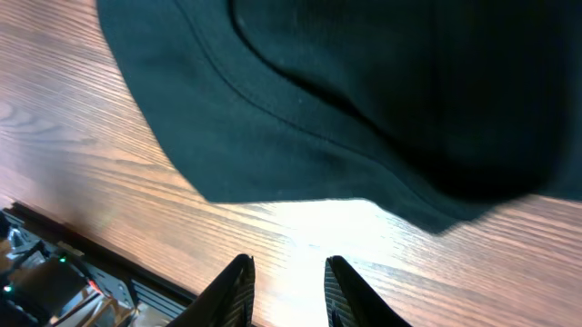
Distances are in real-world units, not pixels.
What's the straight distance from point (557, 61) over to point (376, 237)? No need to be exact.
13 centimetres
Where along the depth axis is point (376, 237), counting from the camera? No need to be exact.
20 centimetres
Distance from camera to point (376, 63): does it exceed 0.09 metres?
yep
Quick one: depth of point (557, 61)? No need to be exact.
11 centimetres
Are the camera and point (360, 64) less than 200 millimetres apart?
yep
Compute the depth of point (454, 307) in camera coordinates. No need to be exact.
21 centimetres
